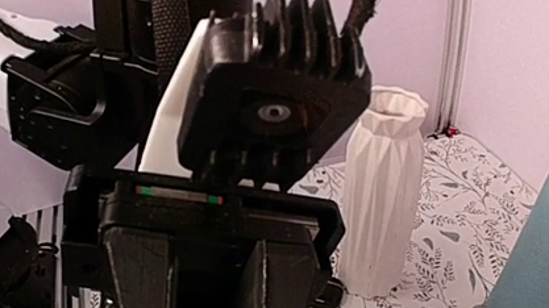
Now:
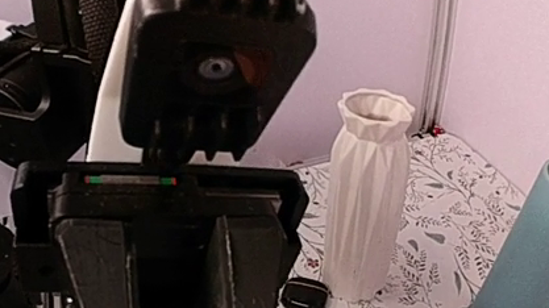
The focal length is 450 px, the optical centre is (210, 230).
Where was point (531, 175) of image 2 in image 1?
[543, 172]
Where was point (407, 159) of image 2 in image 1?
[421, 157]
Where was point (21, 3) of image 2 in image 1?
[42, 3]
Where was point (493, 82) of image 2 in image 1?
[506, 82]
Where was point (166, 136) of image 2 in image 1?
moved
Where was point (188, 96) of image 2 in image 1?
moved
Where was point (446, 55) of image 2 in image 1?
[461, 57]
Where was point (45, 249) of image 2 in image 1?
moved
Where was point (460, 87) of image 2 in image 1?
[474, 88]
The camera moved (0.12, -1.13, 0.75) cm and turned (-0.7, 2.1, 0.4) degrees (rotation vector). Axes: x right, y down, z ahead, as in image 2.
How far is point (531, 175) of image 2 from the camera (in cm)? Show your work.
Match in image 1: (543, 172)
Lens distortion: too large to triangulate
Depth: about 58.2 cm
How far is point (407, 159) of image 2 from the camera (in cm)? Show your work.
Match in image 1: (421, 157)
Lens distortion: too large to triangulate
Depth: about 38.9 cm
